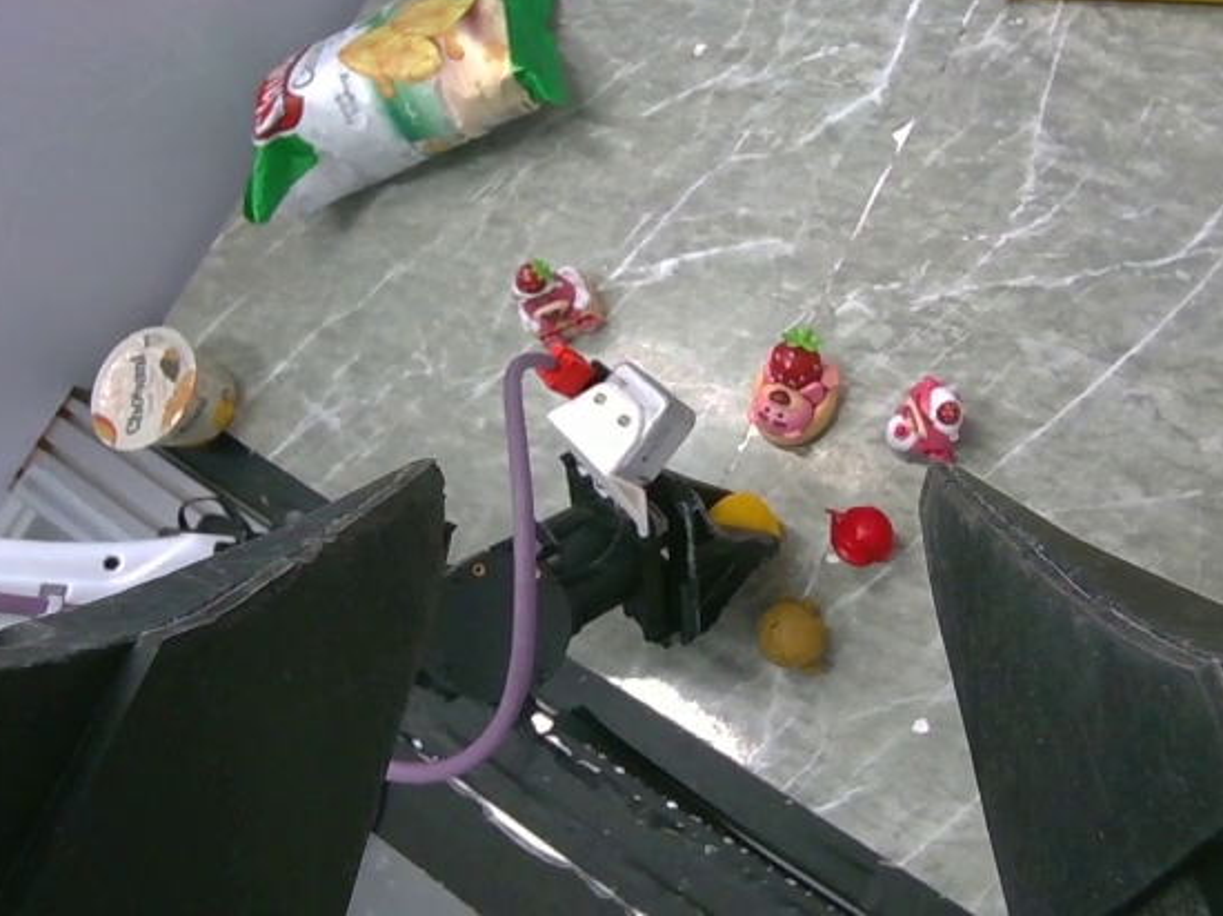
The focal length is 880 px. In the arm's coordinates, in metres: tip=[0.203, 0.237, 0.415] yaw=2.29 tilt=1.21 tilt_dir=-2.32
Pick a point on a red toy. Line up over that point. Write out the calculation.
Red toy: pixel (926, 427)
Going straight down, the gripper lands at: (894, 619)
Error right in the image ≈ 0.029 m
Error up in the image ≈ 0.103 m
Image right, in the arm's axes = (cos(yaw), sin(yaw)) = (cos(2.29), sin(2.29)) = (-0.659, 0.752)
Image up, in the arm's axes = (-sin(yaw), cos(yaw)) = (-0.752, -0.659)
Move = error right × image right + error up × image up = 0.029 × (-0.659, 0.752) + 0.103 × (-0.752, -0.659) = (-0.097, -0.046) m
Target = tip + move = (0.203, 0.237) + (-0.097, -0.046) = (0.106, 0.191) m
Distance to move = √((-0.097)² + (-0.046)²) = 0.107 m
Lined up already (within 0.02 m)? 0.107 ≥ 0.02, so no
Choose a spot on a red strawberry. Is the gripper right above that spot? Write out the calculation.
Red strawberry: pixel (797, 365)
Going straight down, the gripper lands at: (894, 619)
Error right in the image ≈ -0.043 m
Error up in the image ≈ 0.145 m
Image right, in the arm's axes = (cos(yaw), sin(yaw)) = (cos(2.29), sin(2.29)) = (-0.659, 0.752)
Image up, in the arm's axes = (-sin(yaw), cos(yaw)) = (-0.752, -0.659)
Move = error right × image right + error up × image up = -0.043 × (-0.659, 0.752) + 0.145 × (-0.752, -0.659) = (-0.081, -0.128) m
Target = tip + move = (0.203, 0.237) + (-0.081, -0.128) = (0.122, 0.109) m
Distance to move = √((-0.081)² + (-0.128)²) = 0.151 m
Lined up (within 0.02 m)? 0.151 ≥ 0.02, so no
